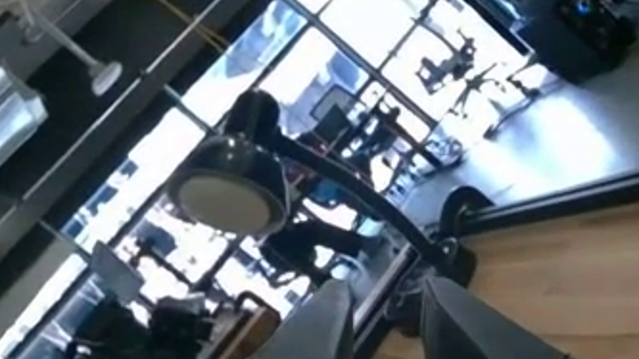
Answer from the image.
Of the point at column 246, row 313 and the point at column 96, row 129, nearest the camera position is the point at column 246, row 313.
